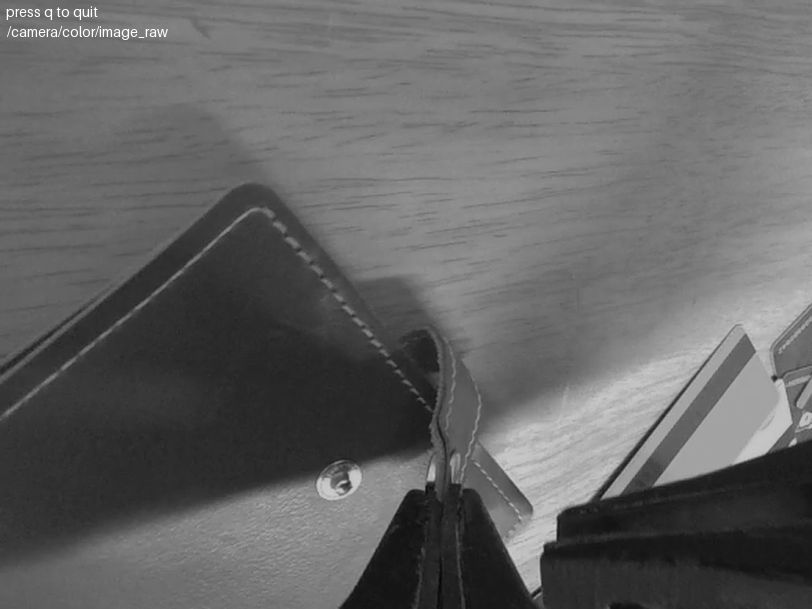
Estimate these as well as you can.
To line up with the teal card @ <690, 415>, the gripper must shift right.
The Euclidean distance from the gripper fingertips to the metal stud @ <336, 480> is 2.1 cm.
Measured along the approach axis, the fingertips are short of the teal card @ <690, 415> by 8.2 cm.
